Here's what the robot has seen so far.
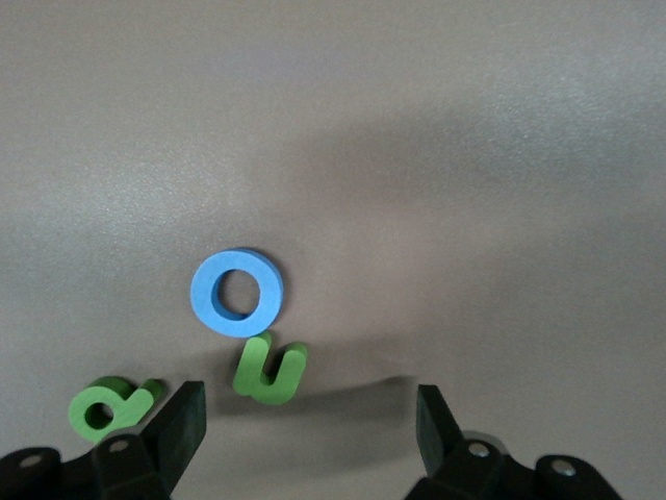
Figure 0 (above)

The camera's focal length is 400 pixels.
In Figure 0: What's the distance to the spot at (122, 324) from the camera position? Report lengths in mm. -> 154
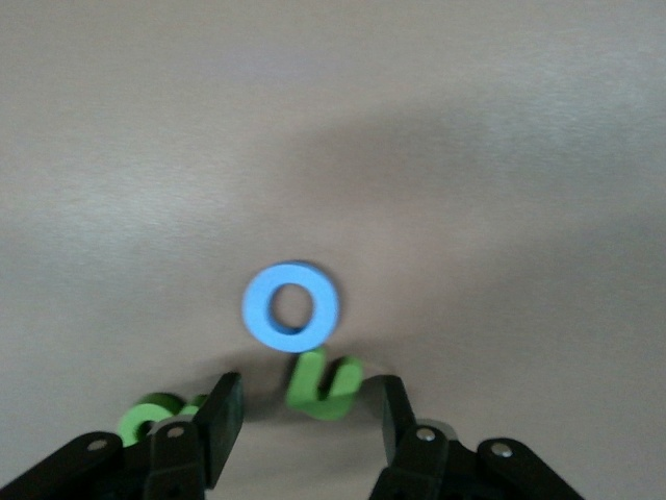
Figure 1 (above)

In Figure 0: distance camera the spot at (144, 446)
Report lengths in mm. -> 108
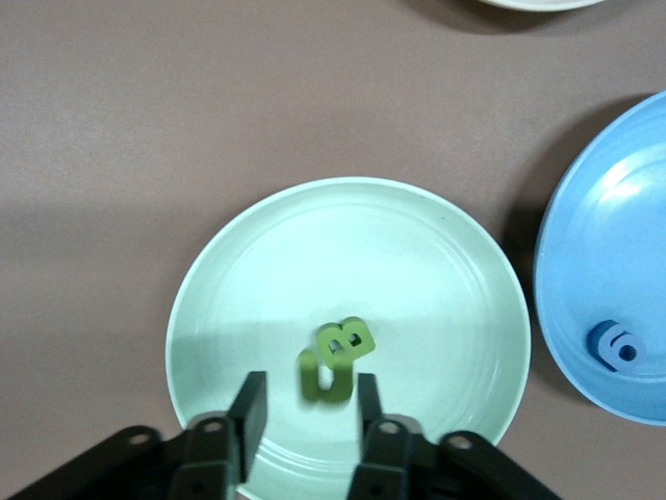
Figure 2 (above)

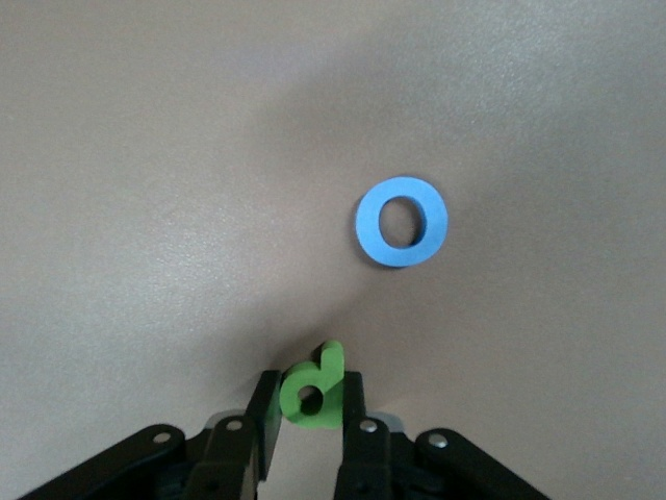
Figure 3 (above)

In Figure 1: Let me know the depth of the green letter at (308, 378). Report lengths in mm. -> 145
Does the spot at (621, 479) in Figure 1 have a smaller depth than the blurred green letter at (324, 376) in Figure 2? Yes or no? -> Yes
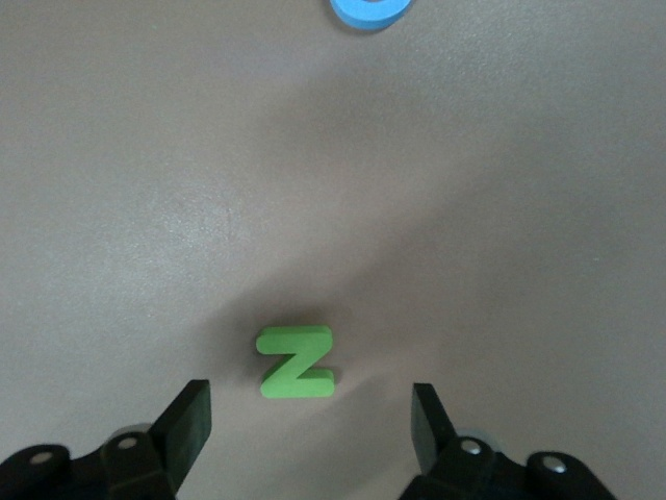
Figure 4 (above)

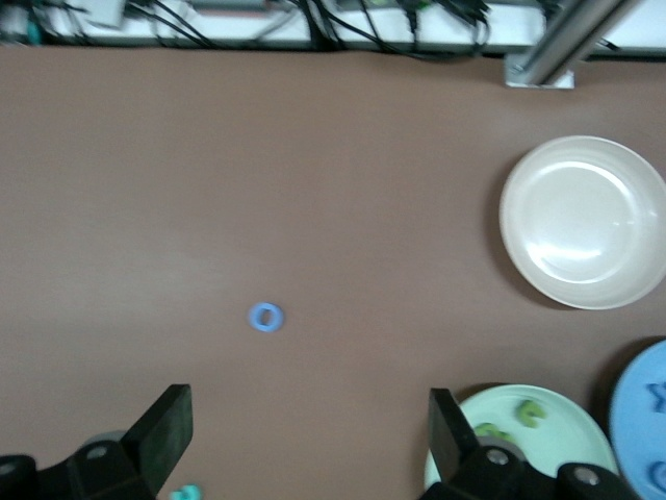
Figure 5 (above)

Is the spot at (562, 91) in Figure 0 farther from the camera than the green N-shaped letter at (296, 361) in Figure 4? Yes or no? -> No
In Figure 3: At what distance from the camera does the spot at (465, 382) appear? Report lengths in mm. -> 159
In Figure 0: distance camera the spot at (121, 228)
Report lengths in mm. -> 148
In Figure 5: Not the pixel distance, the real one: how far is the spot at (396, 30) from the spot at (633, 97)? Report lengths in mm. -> 302
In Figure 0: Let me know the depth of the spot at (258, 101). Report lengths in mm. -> 140
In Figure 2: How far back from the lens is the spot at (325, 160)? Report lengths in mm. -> 225
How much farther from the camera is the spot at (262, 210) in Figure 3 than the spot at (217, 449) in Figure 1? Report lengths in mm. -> 20
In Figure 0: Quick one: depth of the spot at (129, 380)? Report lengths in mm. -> 158
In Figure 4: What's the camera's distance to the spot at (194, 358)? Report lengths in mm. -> 174
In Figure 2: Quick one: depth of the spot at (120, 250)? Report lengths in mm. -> 225
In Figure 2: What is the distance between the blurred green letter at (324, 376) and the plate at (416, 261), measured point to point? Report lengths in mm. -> 87
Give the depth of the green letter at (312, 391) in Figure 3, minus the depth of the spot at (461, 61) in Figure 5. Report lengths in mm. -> -339
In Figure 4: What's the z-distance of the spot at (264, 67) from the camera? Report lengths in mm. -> 154
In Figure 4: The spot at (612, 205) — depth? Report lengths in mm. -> 168
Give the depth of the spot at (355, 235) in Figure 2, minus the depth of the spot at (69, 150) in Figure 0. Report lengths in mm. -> 82
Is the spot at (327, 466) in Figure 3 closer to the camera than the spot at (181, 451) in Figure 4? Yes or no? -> No
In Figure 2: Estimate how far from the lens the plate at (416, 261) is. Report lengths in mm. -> 230
